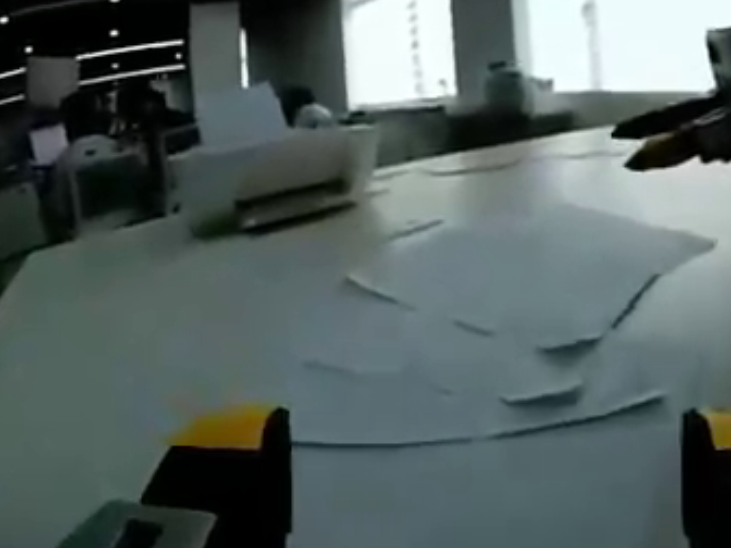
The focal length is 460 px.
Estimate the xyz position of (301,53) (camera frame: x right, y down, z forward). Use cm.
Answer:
(-90.8, -267.7, 522.7)

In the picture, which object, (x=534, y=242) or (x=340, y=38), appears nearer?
(x=534, y=242)

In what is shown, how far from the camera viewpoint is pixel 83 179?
206.7 centimetres

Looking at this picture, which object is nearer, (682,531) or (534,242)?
(682,531)

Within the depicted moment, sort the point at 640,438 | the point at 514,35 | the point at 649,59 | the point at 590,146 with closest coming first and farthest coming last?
the point at 640,438 → the point at 590,146 → the point at 649,59 → the point at 514,35

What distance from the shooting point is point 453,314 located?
41.6cm

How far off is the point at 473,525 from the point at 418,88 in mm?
3944

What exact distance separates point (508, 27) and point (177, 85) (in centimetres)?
465.2

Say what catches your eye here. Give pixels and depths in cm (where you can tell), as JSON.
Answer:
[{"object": "table", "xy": [68, 333]}, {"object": "white printer", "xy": [275, 177], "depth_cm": 88.8}, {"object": "scattered papers", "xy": [503, 314], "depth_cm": 39.5}]

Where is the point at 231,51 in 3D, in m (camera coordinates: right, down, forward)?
(-1.847, -2.712, 5.210)

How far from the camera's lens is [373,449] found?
267 mm

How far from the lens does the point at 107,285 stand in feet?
2.019

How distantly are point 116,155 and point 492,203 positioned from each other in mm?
2149

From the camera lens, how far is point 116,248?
32.09 inches

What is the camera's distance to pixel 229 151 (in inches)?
31.29

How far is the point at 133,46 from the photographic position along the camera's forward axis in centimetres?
515.3

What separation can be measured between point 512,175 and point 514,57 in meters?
2.201

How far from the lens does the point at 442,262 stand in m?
0.542
